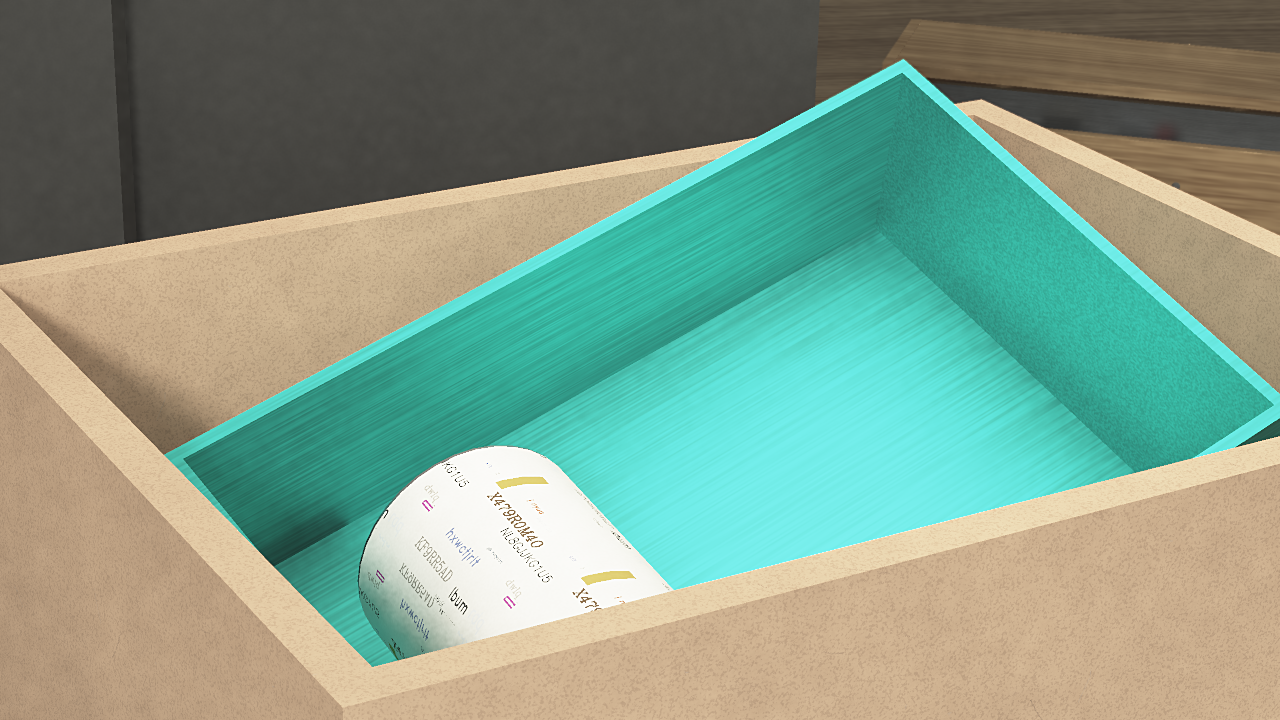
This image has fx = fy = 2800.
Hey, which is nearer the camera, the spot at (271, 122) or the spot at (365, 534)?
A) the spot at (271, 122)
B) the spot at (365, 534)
B)
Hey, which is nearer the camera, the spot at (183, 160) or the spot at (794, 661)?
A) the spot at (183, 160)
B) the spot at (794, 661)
B)
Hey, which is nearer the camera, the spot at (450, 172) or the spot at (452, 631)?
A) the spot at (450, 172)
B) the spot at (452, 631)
B)
